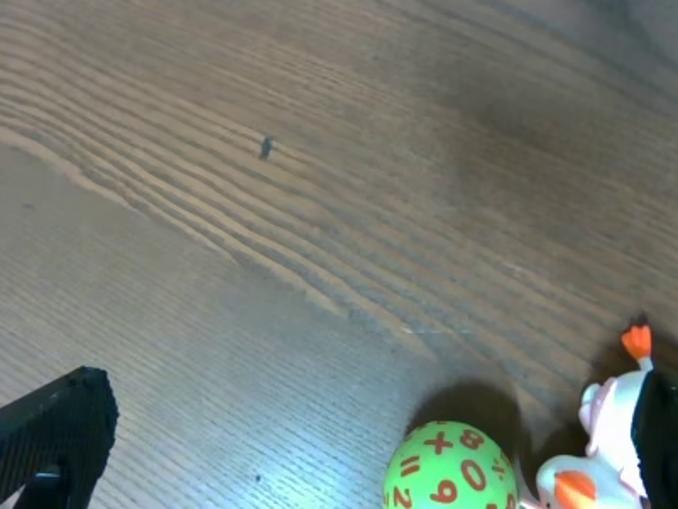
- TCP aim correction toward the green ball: Right by 0.04 meters, then down by 0.15 meters
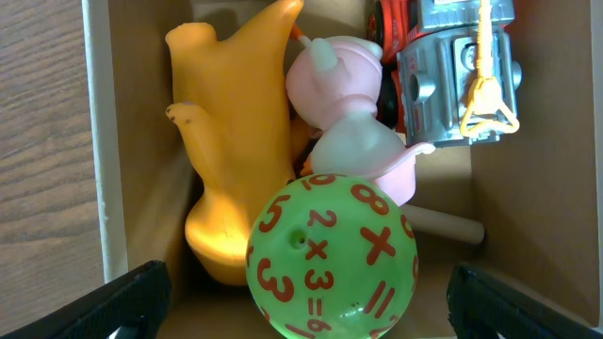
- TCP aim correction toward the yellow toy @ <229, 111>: Left by 0.04 meters, then up by 0.03 meters
